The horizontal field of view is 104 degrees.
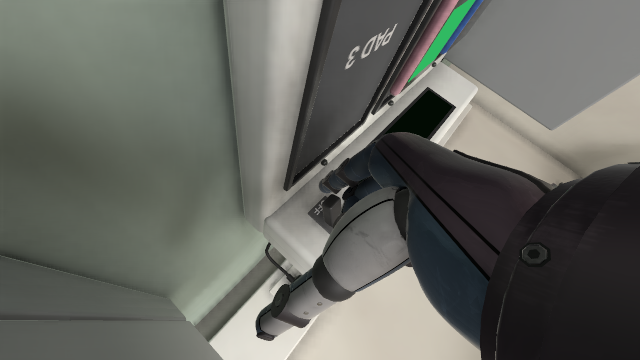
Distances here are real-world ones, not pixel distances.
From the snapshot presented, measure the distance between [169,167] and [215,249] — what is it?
157 millimetres

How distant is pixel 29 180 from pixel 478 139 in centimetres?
107.4

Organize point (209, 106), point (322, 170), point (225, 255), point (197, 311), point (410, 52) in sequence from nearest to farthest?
point (209, 106) → point (410, 52) → point (322, 170) → point (225, 255) → point (197, 311)

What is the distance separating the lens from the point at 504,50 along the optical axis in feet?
1.29

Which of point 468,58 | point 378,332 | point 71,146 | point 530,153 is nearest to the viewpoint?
point 71,146

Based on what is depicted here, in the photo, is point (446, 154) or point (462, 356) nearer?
point (446, 154)

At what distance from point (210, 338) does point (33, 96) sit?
520 mm

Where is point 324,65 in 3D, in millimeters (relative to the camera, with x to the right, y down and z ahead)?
(2, -46, 99)

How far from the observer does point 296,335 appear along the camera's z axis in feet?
1.49

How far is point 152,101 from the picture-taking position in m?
0.09

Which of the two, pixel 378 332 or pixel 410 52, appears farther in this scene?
pixel 378 332

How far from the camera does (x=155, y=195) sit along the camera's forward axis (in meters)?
0.12

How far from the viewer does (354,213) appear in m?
0.08

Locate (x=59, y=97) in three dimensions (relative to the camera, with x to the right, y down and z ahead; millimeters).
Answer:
(-68, -22, 65)

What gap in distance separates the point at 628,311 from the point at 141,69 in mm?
111

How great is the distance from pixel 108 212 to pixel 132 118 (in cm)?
4.8

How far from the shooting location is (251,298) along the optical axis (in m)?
0.47

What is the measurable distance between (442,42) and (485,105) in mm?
976

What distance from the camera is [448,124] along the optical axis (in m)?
0.31

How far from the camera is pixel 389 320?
0.54m

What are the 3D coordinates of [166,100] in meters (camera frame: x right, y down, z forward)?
(-0.056, -0.029, 0.091)

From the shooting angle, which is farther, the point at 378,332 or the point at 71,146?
the point at 378,332

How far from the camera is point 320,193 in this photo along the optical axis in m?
0.22
